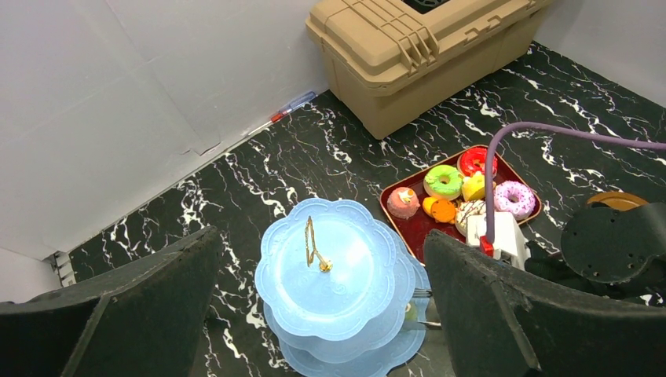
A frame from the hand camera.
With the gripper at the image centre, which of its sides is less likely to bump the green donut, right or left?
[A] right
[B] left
[B] left
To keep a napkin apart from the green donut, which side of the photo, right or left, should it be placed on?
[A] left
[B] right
[A] left
